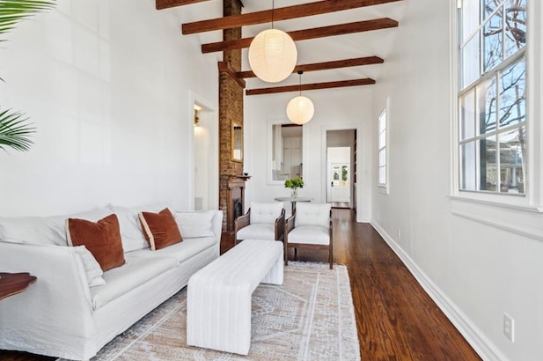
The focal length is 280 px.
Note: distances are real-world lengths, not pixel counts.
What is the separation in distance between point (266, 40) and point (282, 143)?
5557 mm

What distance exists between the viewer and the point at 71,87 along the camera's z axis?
2377 mm

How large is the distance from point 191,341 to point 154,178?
231 centimetres

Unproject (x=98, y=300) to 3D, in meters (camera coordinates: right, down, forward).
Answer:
(-1.00, 0.70, 1.59)

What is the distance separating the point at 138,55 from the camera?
3197 millimetres

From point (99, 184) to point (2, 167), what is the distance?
805 mm

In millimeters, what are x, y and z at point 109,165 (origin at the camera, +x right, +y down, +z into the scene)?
(-1639, -156, 2776)

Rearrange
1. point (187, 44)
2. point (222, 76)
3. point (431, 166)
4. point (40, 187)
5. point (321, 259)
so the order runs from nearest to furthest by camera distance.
1. point (40, 187)
2. point (431, 166)
3. point (321, 259)
4. point (187, 44)
5. point (222, 76)

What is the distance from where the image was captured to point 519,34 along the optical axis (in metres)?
1.41

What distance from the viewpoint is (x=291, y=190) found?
7.57m

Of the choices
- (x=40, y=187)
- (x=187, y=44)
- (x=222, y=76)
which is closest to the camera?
(x=40, y=187)

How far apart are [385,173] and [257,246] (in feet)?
10.9

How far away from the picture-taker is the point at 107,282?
1.72 meters

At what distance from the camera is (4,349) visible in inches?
65.7

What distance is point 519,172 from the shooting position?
56.3 inches

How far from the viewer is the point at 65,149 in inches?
91.1

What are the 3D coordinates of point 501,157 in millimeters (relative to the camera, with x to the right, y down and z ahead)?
(1327, -135, 1605)

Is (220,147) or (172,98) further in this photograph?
(220,147)

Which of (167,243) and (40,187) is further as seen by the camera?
(167,243)

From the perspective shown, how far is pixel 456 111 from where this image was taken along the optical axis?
83.4 inches

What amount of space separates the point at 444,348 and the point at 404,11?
3891mm

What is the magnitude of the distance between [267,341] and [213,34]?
500 centimetres

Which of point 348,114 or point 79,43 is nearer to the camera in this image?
point 79,43
